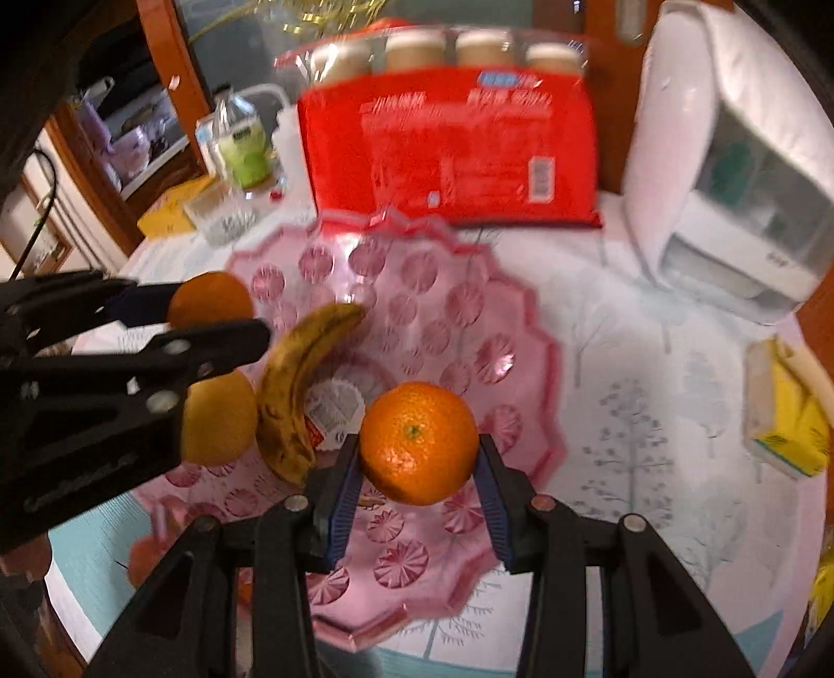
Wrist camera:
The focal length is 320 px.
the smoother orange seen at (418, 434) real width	4.1 centimetres.
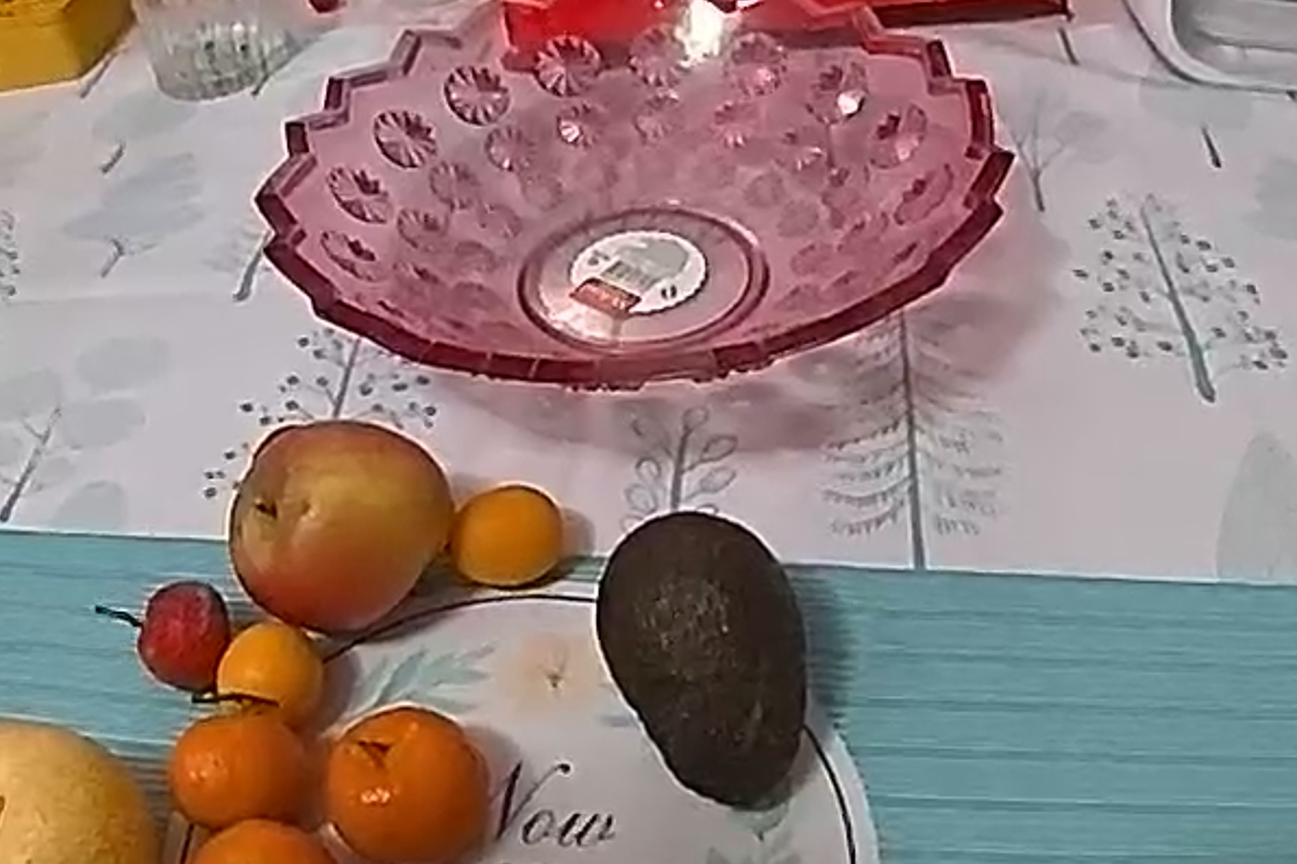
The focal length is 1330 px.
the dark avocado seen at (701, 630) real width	5.1 centimetres.
